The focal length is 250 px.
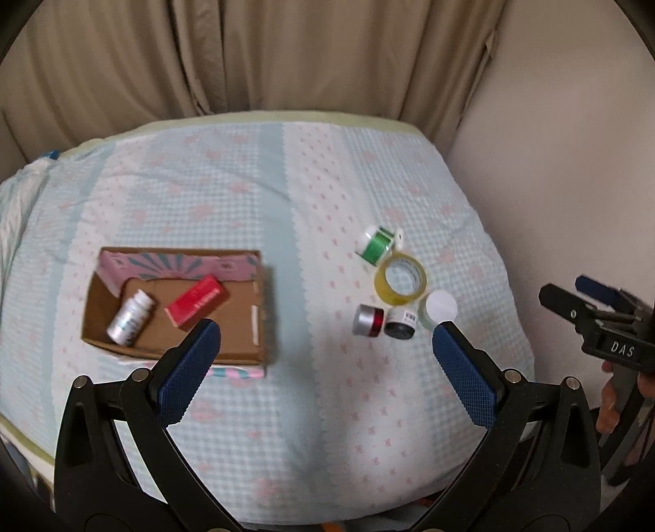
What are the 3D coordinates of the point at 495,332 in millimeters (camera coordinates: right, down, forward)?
(384, 181, 457)

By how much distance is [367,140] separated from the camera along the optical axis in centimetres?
72.4

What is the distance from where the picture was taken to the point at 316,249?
1.669 ft

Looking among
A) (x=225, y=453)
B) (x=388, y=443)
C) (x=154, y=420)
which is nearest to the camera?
(x=154, y=420)

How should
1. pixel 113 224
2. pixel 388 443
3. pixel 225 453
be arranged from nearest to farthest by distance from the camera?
pixel 225 453
pixel 388 443
pixel 113 224

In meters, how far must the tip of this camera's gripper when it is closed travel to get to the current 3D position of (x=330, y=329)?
0.317

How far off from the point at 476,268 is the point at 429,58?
70.4cm

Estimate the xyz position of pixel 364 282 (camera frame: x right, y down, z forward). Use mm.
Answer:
(75, 57, 488)

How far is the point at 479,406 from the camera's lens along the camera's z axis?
0.207 feet

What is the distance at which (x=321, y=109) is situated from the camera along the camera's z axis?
0.783 metres

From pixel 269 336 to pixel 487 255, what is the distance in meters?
0.559

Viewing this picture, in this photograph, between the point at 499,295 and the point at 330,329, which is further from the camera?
the point at 499,295

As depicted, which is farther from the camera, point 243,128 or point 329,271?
point 243,128

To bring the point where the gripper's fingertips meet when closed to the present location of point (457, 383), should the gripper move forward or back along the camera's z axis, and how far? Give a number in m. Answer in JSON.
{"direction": "back", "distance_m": 0.049}

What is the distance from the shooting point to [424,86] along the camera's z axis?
0.712 metres

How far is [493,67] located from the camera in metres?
0.519

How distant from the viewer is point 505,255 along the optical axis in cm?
64.5

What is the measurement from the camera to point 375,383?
0.387 m

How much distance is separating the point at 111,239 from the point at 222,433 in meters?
0.499

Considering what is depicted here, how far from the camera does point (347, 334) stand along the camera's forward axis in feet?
1.409

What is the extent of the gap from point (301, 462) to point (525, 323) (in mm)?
684

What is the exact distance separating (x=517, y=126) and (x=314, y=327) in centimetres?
78.6

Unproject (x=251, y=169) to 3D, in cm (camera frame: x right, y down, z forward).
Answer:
(-19.4, -21.4, 59.7)

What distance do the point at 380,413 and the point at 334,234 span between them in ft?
1.200

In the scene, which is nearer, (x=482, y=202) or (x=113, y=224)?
(x=113, y=224)

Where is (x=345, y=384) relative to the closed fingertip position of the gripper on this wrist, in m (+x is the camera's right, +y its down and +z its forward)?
(0.032, 0.186, 0.252)

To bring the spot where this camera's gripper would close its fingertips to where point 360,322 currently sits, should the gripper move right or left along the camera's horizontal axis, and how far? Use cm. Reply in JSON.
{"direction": "right", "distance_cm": 5.6}
